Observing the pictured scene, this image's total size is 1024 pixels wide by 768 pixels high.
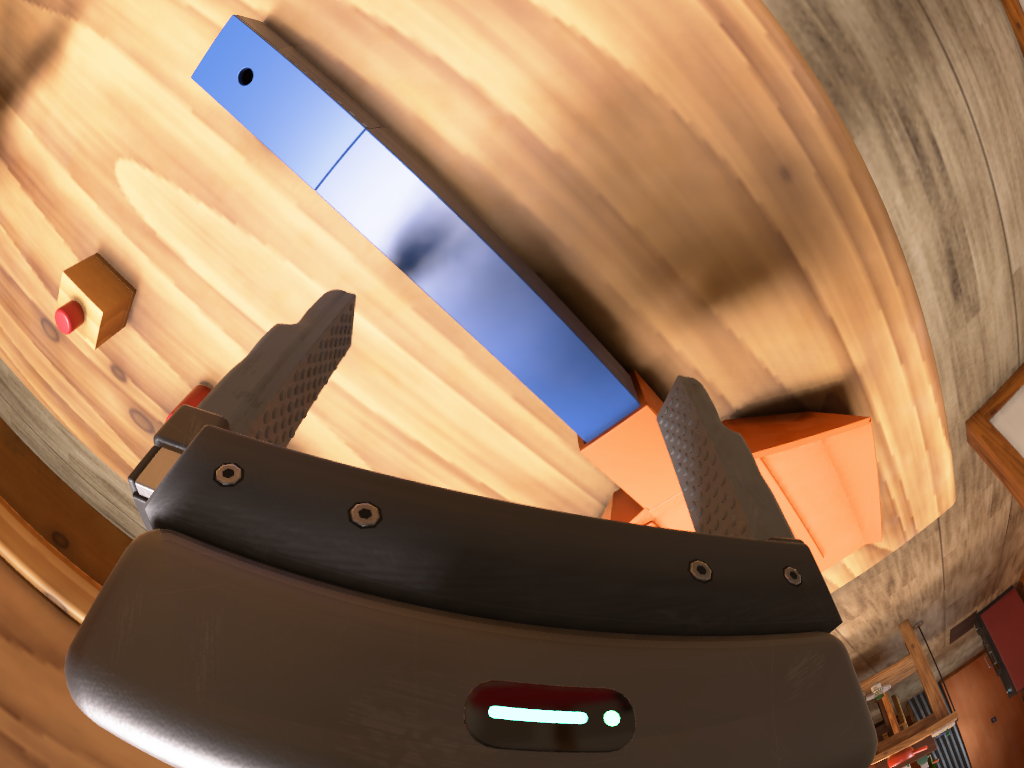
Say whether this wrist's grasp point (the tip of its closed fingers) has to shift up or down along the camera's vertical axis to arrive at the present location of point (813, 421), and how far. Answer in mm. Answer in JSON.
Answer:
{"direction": "down", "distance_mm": 29}

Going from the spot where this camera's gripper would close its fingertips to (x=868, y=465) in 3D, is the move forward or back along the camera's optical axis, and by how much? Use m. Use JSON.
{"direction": "forward", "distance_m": 0.070}

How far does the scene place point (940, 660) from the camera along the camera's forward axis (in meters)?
3.020

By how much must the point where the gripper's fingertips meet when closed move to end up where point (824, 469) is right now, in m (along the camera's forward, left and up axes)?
(0.105, -0.209, -0.066)

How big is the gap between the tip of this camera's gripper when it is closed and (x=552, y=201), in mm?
76

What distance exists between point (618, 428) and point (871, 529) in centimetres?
28.4

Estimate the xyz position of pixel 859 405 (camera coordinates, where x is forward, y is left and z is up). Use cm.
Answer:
(23.3, -21.9, -1.4)

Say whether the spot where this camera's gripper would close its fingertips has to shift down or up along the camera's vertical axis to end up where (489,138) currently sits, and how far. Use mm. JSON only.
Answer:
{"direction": "up", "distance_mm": 91}

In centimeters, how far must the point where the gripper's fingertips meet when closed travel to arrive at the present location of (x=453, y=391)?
8.9

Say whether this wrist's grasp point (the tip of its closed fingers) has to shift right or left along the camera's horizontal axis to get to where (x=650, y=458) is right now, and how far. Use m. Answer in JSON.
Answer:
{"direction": "right", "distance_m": 0.065}

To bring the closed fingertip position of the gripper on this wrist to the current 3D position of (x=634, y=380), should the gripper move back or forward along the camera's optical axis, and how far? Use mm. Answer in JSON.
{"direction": "forward", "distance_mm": 65}

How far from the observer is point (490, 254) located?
0.554 ft

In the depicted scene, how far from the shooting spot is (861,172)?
162 mm

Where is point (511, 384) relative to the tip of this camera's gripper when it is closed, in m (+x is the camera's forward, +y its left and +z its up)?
(0.079, 0.002, -0.009)

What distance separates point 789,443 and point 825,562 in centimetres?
22.3

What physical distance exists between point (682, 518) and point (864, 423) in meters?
0.133

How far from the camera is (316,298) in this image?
0.682 feet

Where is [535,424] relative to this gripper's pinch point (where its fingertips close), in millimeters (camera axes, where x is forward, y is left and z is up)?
(92, -11, -30)

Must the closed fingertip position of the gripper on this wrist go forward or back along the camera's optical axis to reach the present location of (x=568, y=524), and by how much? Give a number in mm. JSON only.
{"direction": "back", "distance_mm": 87}

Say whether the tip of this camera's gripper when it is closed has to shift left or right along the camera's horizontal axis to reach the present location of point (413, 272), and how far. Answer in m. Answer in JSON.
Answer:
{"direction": "left", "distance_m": 0.040}
